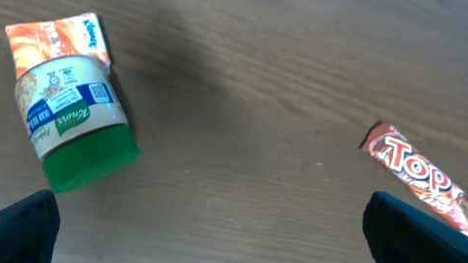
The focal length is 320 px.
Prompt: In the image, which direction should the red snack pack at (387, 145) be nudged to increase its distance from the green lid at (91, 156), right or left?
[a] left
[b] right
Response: b

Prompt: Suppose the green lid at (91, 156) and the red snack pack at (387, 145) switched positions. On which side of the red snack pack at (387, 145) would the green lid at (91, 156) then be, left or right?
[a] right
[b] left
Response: a

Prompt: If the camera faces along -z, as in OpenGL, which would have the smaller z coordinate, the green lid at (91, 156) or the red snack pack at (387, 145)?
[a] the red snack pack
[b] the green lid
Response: a

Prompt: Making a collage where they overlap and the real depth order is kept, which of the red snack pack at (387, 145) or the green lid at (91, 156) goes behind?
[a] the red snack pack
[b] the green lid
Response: a

